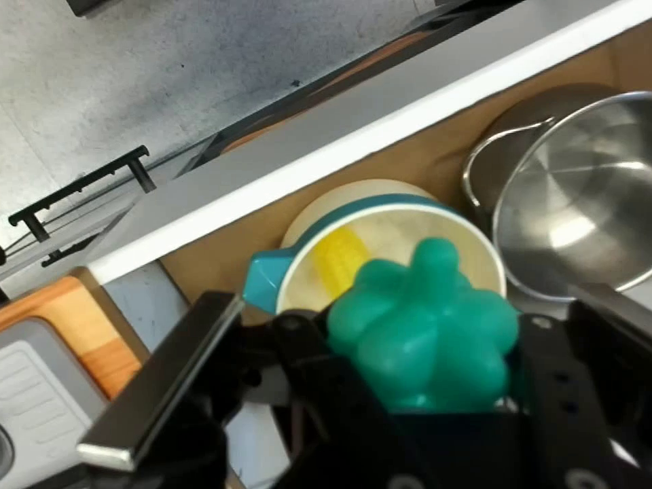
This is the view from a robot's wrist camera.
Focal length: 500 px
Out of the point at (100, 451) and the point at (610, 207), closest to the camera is the point at (100, 451).
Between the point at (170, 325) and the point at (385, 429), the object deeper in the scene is the point at (170, 325).
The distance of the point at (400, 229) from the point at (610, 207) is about 12 cm.
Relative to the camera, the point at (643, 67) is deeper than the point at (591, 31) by 7 cm.
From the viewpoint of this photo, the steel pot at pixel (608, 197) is 30 cm away.
